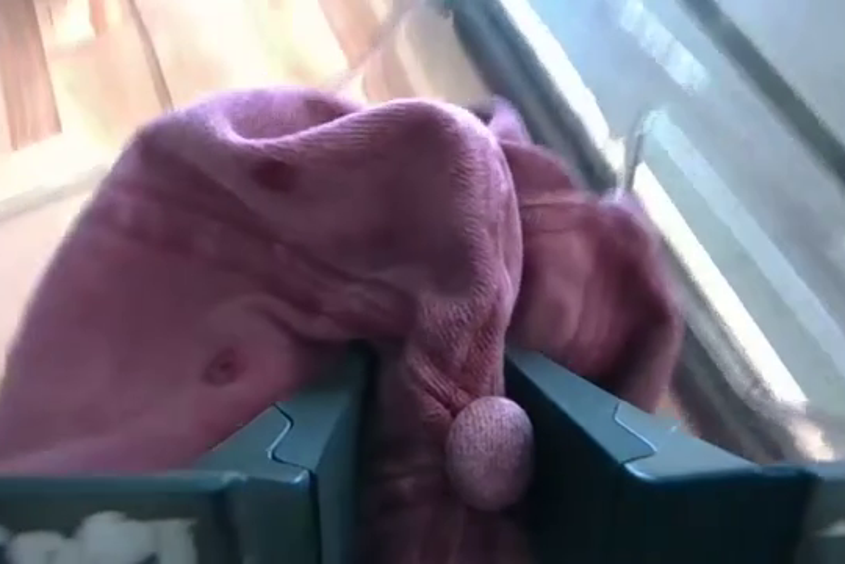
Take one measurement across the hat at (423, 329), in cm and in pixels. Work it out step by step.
Real size: about 13.3 cm
Opposite edges: (59, 248), (670, 385)
Size in the image = sqrt((670 - 59)^2 + (385 - 248)^2) = 626 px
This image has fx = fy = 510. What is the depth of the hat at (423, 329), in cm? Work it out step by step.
Distance from the camera = focal length * real size / size in the image = 510 * 13.3 / 626 = 10.8 cm
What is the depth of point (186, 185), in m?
0.10
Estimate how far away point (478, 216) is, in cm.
8.6
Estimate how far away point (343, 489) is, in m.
0.08
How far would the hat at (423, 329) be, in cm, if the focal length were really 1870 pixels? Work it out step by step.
Distance from the camera = focal length * real size / size in the image = 1870 * 13.3 / 626 = 39.7 cm
